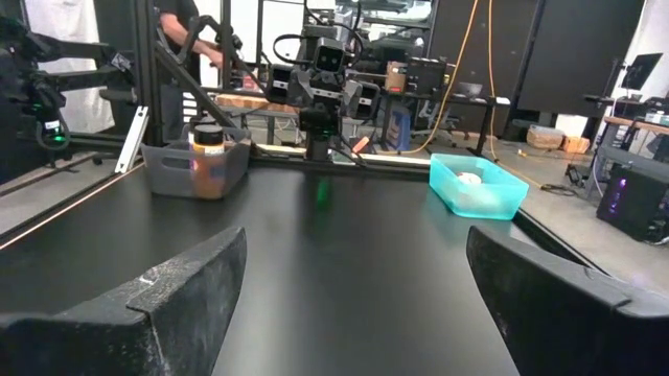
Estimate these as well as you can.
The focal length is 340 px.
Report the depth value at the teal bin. I'd estimate 58.0 centimeters.
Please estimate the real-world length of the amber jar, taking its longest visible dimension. 11.8 centimeters.
